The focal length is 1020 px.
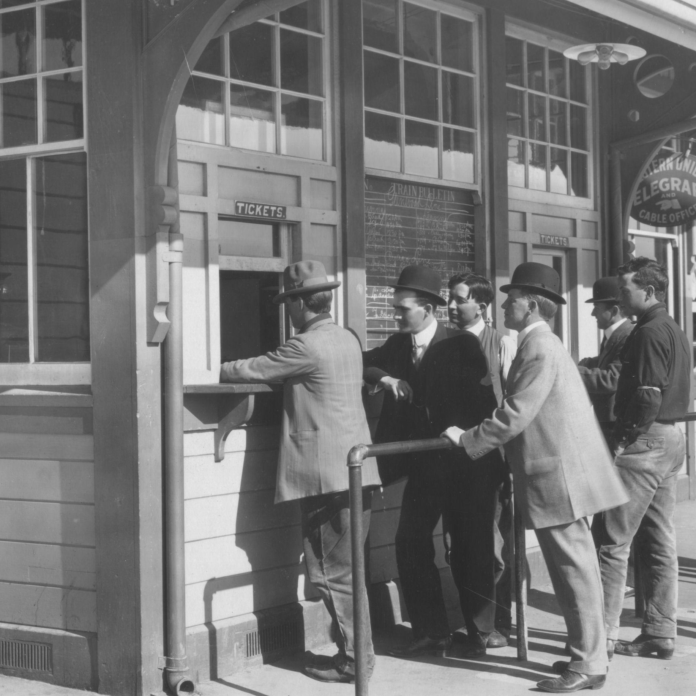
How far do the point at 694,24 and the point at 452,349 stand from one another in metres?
2.54

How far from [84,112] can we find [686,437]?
7.24 meters

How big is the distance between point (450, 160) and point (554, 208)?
4.37ft

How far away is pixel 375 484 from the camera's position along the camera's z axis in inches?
203

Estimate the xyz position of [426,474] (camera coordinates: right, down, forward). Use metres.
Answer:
(0.42, 0.68, 5.49)

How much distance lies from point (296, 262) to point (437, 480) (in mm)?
1385

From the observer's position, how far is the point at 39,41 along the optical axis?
5159 mm

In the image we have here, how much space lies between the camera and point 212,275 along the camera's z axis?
19.0 feet

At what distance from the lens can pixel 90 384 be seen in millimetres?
4948

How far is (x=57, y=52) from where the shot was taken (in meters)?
5.12

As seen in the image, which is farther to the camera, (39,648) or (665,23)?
(665,23)

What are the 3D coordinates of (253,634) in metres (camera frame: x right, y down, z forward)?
(-0.48, 1.46, 5.24)

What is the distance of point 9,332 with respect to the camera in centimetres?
524

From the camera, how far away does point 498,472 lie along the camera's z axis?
5.62 metres

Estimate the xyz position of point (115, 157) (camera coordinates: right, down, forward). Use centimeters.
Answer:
(-109, -89, 479)

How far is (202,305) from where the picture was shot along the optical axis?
18.9 ft

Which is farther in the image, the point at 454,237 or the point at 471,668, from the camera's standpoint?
the point at 454,237

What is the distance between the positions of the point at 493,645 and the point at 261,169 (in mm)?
3030

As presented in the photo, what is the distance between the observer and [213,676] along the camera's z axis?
16.5 ft

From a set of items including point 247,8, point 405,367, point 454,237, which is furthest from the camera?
point 454,237

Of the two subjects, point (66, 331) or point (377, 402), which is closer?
point (66, 331)

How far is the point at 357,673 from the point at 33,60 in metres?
3.37

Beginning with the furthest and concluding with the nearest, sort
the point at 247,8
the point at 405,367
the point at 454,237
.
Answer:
the point at 454,237 > the point at 405,367 > the point at 247,8
